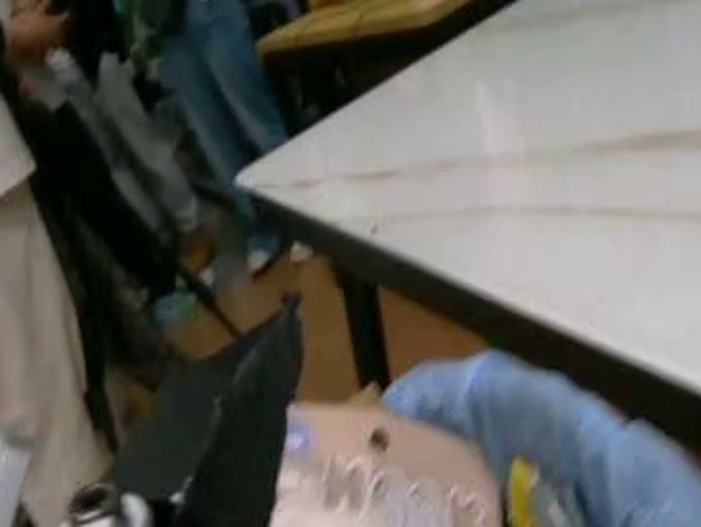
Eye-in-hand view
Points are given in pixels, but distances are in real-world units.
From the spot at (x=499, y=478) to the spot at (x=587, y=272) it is 14 centimeters.
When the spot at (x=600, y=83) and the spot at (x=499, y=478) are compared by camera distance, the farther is the spot at (x=600, y=83).
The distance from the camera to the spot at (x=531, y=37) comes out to 76 centimeters.
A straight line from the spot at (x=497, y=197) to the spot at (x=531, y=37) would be 37 centimeters long.
